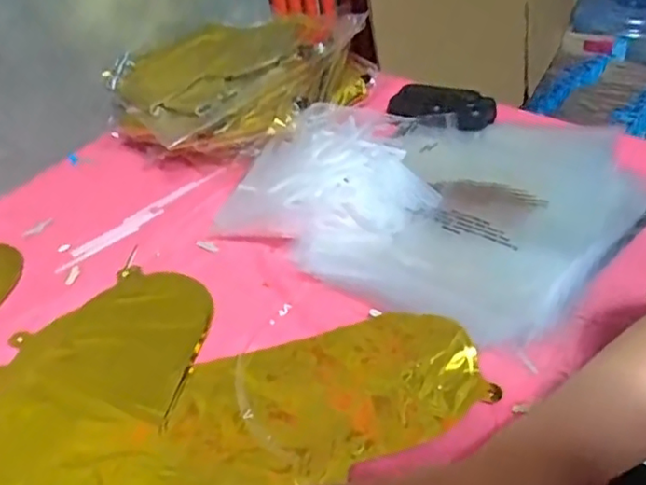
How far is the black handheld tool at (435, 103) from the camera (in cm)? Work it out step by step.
Opposite edges: (392, 96), (495, 119)
True span parallel to the image plane: about 10.6 cm
Span in pixels = sqrt((495 - 392)^2 + (119 - 96)^2) = 106 px
Focal length: about 600 px
Depth = focal length * true span / span in pixels = 600 * 10.6 / 106 = 60.0 cm
